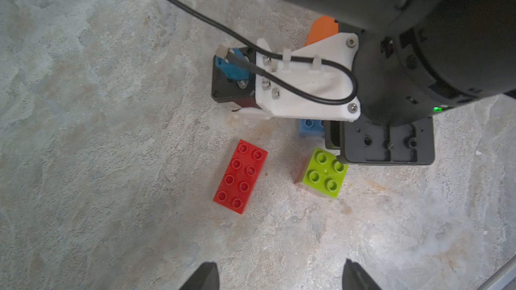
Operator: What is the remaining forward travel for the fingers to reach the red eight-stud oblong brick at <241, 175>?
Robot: Around 11.7 centimetres.
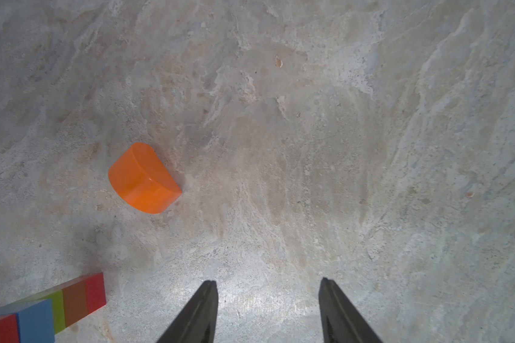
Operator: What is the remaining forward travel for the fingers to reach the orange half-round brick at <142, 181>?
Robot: Around 9.4 centimetres.
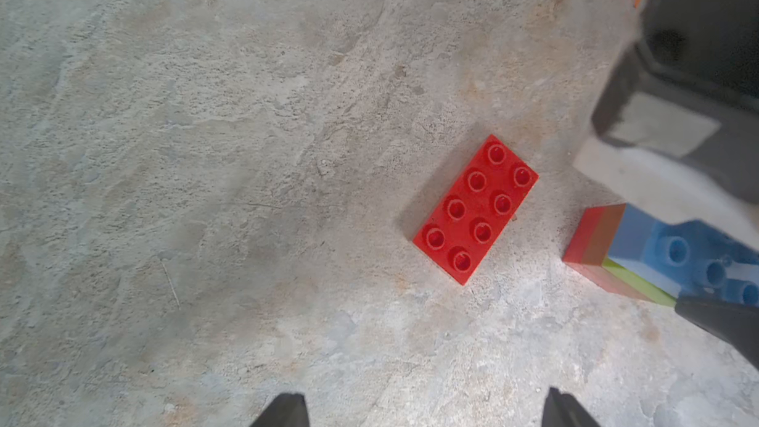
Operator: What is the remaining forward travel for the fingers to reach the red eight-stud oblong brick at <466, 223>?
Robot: Around 10.0 centimetres.
